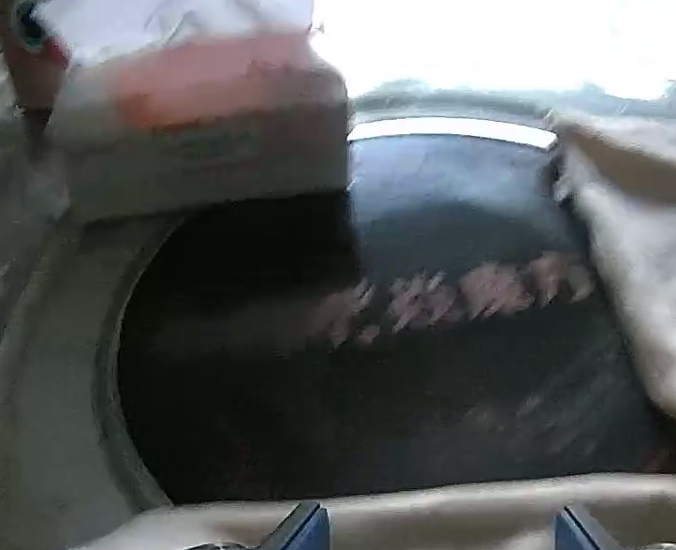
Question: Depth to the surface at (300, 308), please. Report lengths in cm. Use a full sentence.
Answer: The photo places the surface at (300, 308) at a depth of 24.8 cm.

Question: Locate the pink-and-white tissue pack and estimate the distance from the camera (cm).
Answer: (202, 124), 26.4 cm

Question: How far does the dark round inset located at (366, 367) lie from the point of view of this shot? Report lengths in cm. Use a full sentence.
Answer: Judging by eye, the dark round inset located at (366, 367) is 22.5 cm from the camera.

